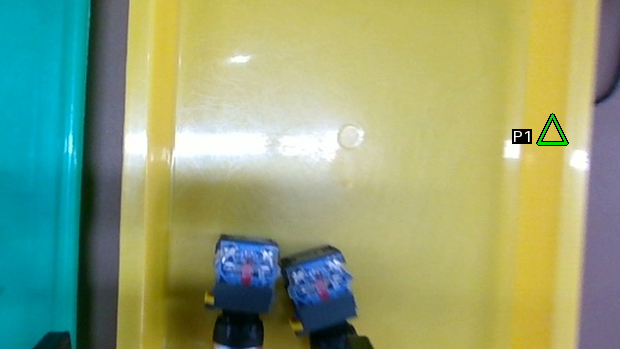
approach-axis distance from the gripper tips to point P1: 4.7 in.
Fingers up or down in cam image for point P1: Up.
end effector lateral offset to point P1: Right by 7.7 in.
